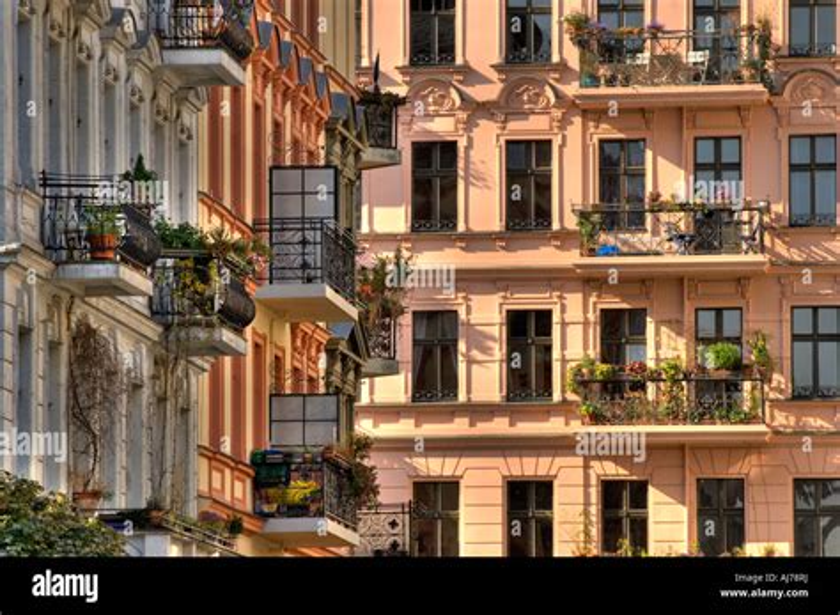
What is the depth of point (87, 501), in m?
35.219
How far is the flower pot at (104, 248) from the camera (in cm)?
3443.8
